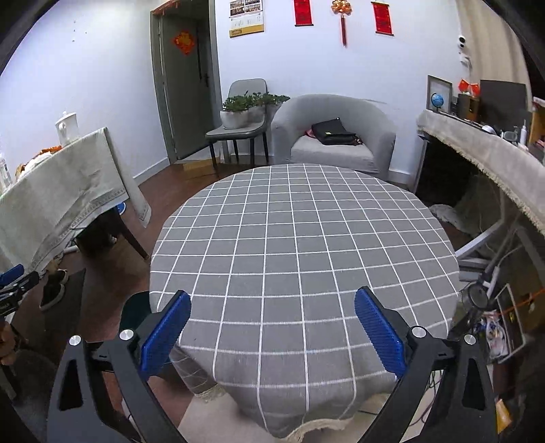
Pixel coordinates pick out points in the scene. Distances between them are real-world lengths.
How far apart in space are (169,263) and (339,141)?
121.6 centimetres

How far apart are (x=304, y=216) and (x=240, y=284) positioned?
0.15 metres

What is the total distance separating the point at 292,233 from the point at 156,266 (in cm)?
19.7

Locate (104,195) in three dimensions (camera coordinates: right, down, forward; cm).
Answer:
(-58.2, -12.0, 54.7)

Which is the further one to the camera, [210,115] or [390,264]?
[210,115]

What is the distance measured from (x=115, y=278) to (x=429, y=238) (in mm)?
1296

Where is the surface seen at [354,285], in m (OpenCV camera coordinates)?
(0.092, 0.062, 0.218)

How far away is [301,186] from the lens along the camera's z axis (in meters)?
0.41

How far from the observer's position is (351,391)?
0.415 ft

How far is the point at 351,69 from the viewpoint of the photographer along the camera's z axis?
1.15 m

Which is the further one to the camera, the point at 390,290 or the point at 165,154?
the point at 165,154

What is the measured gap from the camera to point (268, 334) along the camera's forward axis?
180 millimetres

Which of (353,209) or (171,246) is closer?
(171,246)

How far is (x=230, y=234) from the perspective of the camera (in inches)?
11.94

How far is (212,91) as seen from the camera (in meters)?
2.45

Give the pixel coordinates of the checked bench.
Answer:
[300, 245]

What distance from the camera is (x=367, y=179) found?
1.402 ft

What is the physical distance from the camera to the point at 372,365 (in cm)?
14.1
